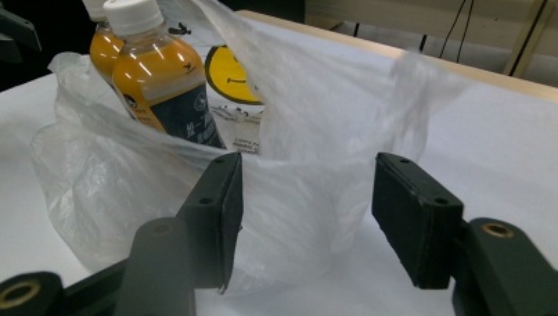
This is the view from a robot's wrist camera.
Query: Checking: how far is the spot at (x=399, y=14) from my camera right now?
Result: 1.469 metres
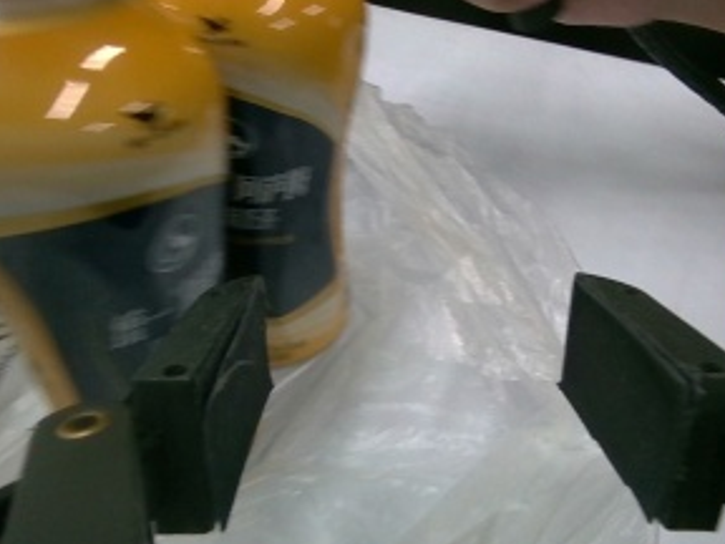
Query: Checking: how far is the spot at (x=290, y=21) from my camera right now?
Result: 0.125 metres
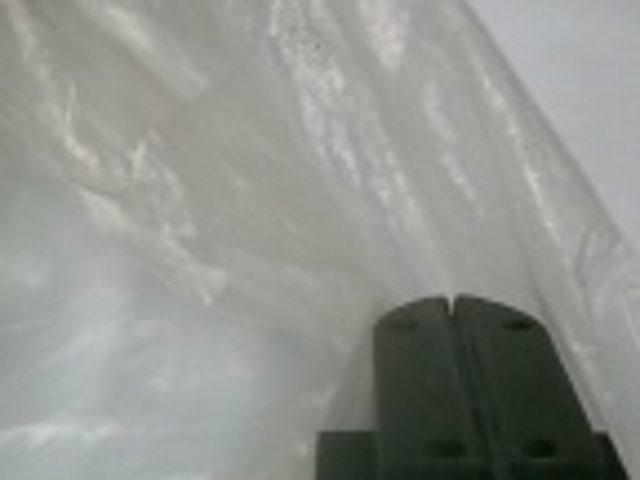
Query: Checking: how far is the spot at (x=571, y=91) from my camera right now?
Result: 0.150 metres
